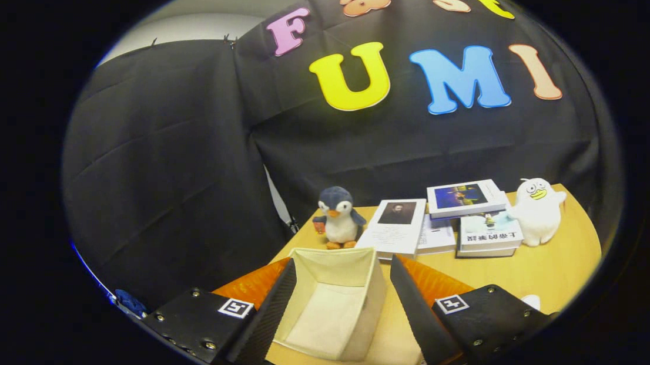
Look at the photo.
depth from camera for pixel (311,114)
33.3 inches.

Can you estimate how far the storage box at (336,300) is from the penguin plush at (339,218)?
10.6 inches.

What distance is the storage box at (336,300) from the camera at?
15.2 inches.

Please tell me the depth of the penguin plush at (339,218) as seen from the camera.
21.8 inches.

